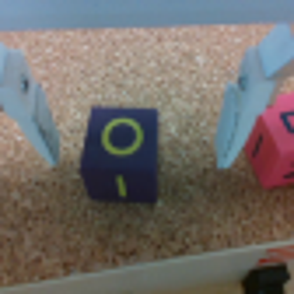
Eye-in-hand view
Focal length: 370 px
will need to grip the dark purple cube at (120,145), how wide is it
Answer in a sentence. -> For the dark purple cube at (120,145), the width is 1.3 inches.
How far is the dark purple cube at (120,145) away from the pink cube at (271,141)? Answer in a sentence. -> The dark purple cube at (120,145) and the pink cube at (271,141) sit about 2.8 inches from each other.
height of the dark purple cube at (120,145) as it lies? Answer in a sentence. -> The dark purple cube at (120,145) stands 1.4 inches high.
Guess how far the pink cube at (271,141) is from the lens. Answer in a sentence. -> The pink cube at (271,141) has a depth from the camera of 6.8 inches.
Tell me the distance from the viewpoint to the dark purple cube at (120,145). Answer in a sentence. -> Looking through the camera, the dark purple cube at (120,145) is about 6.7 inches away.
